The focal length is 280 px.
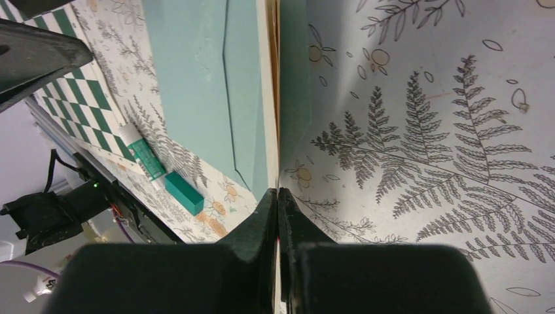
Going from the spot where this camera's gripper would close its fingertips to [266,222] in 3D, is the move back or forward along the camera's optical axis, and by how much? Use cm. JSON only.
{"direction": "back", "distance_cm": 5.4}

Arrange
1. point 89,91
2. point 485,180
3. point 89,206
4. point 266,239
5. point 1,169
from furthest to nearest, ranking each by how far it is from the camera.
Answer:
point 1,169 > point 89,206 > point 89,91 > point 485,180 > point 266,239

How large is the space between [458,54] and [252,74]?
11.0 cm

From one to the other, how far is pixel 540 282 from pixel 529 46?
4.30 inches

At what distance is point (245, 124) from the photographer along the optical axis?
8.01 inches

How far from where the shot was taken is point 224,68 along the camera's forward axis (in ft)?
0.617

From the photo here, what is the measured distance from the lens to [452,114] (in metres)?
0.118

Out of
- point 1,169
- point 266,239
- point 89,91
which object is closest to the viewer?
point 266,239

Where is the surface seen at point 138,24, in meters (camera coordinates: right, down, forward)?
(-0.113, -0.108, 0.223)

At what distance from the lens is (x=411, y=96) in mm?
125

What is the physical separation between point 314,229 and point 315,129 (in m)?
0.089

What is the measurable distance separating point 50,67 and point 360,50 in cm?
16.9

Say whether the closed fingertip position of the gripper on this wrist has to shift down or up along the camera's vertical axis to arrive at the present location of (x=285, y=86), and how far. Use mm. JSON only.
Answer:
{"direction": "up", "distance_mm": 61}

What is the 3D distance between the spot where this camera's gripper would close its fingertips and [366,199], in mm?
57

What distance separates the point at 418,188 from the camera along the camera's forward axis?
145mm

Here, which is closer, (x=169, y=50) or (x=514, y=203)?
(x=514, y=203)

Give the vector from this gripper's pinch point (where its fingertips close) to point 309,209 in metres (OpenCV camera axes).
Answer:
(0.022, 0.018, 0.058)

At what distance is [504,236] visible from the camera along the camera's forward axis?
0.131m

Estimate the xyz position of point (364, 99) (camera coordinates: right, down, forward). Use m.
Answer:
(0.042, -0.030, 0.140)

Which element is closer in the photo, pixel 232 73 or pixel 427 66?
pixel 427 66

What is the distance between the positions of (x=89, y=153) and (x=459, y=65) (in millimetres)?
597

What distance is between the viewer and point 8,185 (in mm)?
701

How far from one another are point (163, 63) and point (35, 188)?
0.792m

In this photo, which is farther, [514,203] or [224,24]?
[224,24]

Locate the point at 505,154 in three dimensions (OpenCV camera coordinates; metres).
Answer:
(0.092, -0.002, 0.114)

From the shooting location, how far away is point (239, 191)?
254 millimetres

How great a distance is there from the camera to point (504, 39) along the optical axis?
9.7cm
